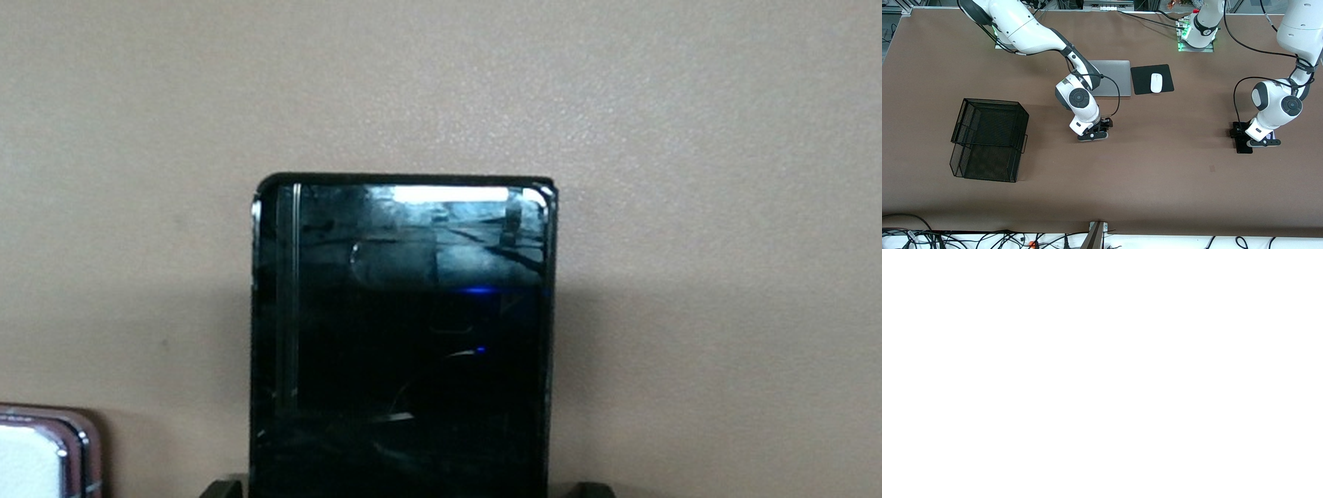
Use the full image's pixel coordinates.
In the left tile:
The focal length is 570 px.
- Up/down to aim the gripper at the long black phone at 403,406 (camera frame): up
